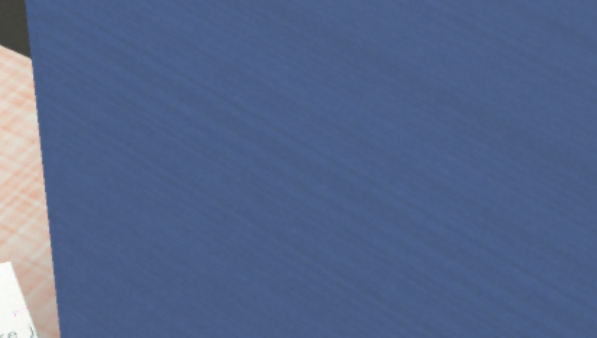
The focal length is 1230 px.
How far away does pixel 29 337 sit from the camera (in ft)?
1.834

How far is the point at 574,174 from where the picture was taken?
255 mm

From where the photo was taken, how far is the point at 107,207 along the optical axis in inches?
15.04

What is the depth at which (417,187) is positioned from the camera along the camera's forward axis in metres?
0.288
